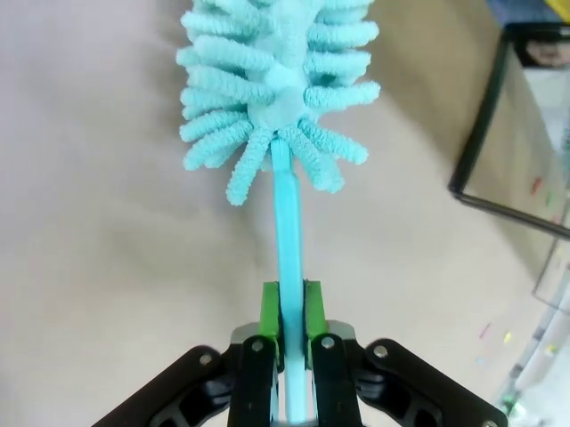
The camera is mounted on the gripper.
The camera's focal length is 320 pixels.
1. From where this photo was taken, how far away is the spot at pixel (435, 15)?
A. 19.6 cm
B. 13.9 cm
A. 19.6 cm
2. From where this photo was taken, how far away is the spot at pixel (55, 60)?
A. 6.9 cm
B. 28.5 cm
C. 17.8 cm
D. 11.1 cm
D. 11.1 cm
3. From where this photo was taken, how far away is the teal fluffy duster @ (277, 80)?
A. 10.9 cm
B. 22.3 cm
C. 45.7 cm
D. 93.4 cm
A. 10.9 cm
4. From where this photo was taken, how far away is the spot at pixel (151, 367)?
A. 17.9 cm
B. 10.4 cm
A. 17.9 cm
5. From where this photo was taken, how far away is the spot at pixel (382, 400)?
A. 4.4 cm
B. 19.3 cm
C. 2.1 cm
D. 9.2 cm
D. 9.2 cm
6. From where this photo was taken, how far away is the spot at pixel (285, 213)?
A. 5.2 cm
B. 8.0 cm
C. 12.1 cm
C. 12.1 cm
